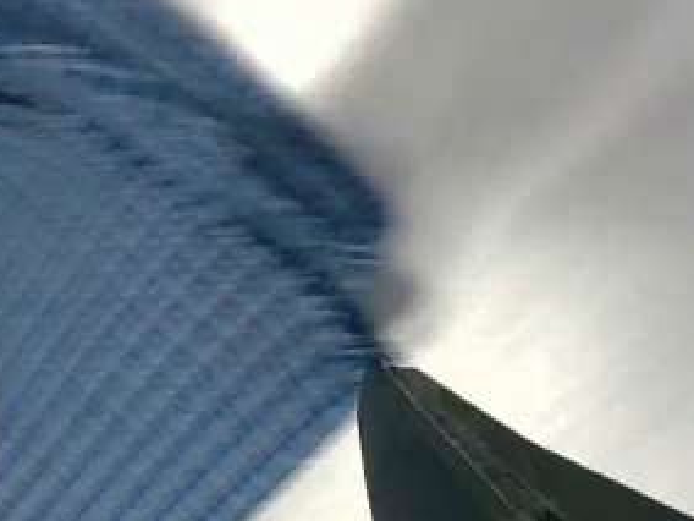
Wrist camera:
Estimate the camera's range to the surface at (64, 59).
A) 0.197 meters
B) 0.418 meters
A)
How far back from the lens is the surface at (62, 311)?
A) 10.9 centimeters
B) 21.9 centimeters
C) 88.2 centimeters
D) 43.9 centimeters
B)
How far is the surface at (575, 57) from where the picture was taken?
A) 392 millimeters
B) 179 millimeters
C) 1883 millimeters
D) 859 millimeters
B)
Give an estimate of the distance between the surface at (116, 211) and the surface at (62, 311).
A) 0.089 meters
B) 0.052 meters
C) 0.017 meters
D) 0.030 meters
D)
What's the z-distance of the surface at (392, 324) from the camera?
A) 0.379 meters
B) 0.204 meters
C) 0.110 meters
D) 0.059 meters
B)
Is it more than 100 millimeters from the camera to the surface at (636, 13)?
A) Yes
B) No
A)
